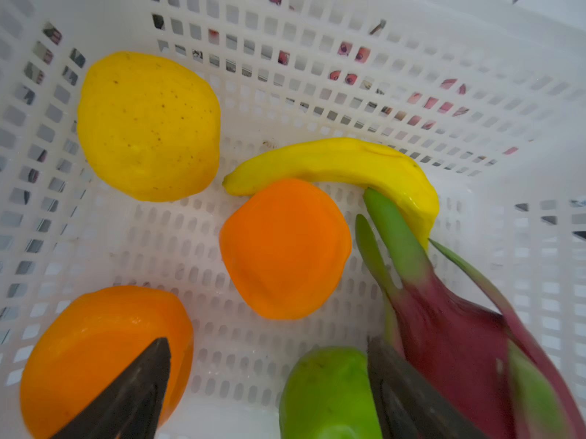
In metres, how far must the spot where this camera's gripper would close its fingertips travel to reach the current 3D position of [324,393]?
0.04

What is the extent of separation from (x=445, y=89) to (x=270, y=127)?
11.2 cm

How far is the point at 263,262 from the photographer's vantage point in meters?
0.13

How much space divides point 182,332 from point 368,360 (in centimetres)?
9.1

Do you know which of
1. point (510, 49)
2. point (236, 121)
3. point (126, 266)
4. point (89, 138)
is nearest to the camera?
point (89, 138)

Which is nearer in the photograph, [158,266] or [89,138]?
[89,138]

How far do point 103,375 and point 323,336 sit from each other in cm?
13.1

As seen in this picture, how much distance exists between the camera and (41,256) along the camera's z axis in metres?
0.12

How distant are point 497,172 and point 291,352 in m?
0.20

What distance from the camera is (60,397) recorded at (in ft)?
0.32

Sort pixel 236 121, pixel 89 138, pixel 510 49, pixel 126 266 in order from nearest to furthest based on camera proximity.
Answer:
pixel 89 138, pixel 510 49, pixel 126 266, pixel 236 121

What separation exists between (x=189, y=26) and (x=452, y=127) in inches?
6.87

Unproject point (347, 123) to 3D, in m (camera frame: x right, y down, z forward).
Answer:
(0.038, -0.065, 0.181)

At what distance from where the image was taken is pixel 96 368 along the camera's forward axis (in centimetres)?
10.2

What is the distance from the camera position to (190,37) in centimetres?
13.7

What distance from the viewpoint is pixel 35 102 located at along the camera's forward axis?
0.337ft

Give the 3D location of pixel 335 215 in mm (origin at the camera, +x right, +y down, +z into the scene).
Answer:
(22, -2, 139)

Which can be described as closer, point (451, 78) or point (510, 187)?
point (451, 78)

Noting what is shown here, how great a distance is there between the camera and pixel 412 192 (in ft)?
0.58

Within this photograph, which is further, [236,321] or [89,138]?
[236,321]

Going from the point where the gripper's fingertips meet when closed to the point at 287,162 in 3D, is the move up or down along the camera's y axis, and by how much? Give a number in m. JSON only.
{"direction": "up", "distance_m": 0.084}

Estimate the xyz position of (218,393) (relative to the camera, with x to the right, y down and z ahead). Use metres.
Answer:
(-0.049, 0.107, 0.159)

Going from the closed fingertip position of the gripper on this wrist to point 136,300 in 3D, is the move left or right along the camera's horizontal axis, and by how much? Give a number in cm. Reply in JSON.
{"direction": "left", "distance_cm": 7.1}

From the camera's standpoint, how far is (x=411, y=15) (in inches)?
4.74

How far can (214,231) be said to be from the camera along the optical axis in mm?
174

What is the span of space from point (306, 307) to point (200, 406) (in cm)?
10.0

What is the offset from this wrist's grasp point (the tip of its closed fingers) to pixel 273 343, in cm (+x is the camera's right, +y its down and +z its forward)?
(-0.5, 3.2, 7.5)
